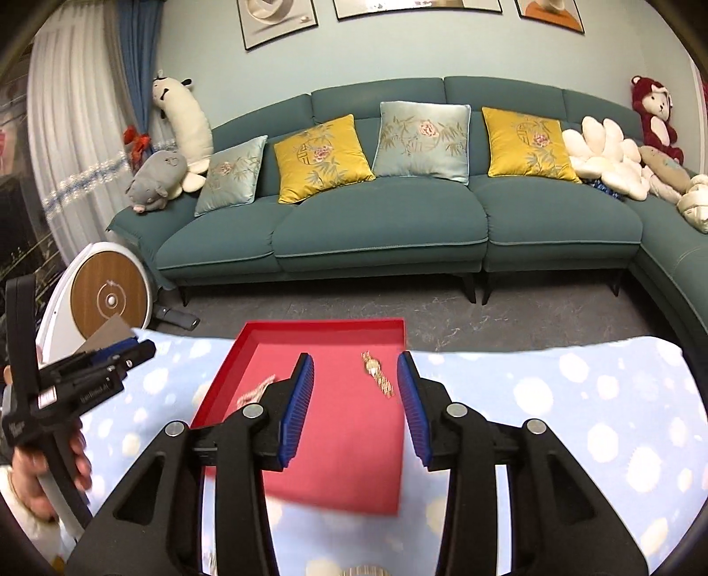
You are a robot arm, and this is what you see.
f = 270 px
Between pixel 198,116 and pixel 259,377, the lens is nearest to pixel 259,377.
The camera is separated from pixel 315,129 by 45.0 in.
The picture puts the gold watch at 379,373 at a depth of 13.1 in.
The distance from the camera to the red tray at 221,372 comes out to 12.7 in.
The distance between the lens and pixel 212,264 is 38.3 in.
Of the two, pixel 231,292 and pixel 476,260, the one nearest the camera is pixel 476,260.
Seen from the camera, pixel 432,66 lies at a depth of 41.0 in.
